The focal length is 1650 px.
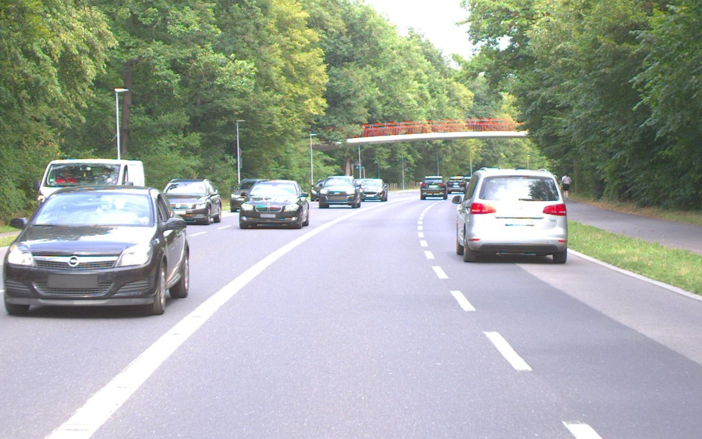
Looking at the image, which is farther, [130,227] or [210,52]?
[210,52]

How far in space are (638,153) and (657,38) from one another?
55.8 ft

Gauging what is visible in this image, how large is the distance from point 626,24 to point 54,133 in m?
28.4

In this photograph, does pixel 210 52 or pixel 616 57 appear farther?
pixel 210 52

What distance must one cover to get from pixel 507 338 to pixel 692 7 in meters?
38.6

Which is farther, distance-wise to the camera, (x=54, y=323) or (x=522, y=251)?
(x=522, y=251)

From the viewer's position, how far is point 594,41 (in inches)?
2229

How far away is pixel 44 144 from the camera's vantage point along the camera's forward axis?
2755 inches

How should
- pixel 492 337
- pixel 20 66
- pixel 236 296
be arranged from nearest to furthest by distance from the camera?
pixel 492 337
pixel 236 296
pixel 20 66

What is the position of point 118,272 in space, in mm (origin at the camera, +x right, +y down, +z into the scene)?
(-2536, 575, 18071)

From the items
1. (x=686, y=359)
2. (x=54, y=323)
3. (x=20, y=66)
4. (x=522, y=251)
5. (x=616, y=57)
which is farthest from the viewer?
(x=616, y=57)

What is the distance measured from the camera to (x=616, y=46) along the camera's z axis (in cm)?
5661

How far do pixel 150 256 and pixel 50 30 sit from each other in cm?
3253

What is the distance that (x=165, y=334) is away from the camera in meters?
16.2

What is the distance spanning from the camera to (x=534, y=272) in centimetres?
2687

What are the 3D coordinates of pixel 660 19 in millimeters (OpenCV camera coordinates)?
(10122, -6505, 54036)

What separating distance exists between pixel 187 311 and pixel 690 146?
121ft

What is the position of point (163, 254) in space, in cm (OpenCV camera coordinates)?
(-212, 40, 1867)

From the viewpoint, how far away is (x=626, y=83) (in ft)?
185

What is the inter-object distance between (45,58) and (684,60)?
24631 mm

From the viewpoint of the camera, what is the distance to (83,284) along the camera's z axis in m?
18.3

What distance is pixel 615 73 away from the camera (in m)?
56.0

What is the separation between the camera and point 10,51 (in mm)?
55847
